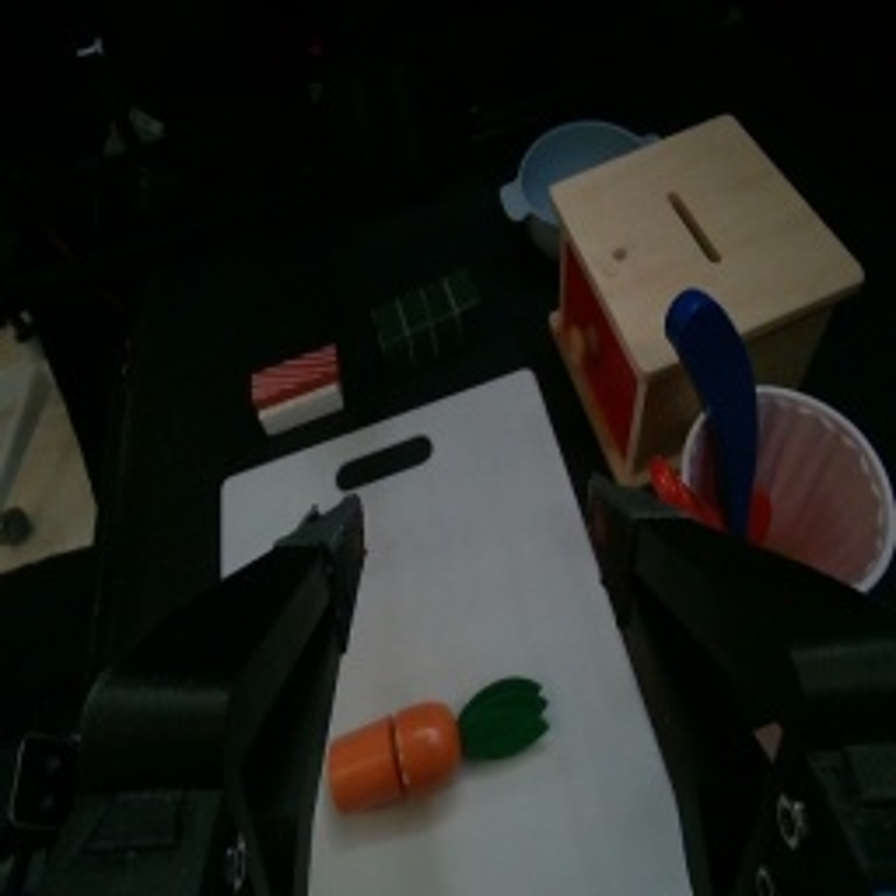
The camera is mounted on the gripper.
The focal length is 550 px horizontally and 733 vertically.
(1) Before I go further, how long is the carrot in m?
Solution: Approximately 0.13 m.
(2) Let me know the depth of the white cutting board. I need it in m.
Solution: Approximately 0.41 m.
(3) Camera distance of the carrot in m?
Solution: Approximately 0.32 m.
